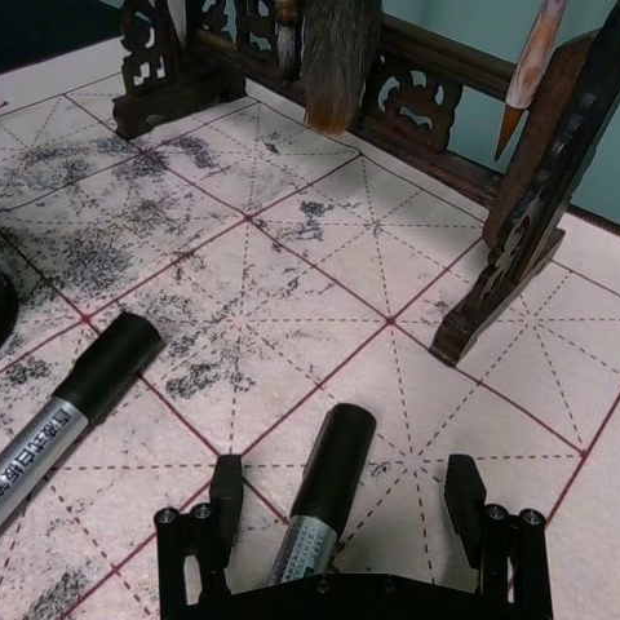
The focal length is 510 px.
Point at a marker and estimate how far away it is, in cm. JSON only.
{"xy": [101, 377], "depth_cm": 19.8}
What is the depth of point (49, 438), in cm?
18.2
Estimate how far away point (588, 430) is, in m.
0.213
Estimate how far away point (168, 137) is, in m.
0.340
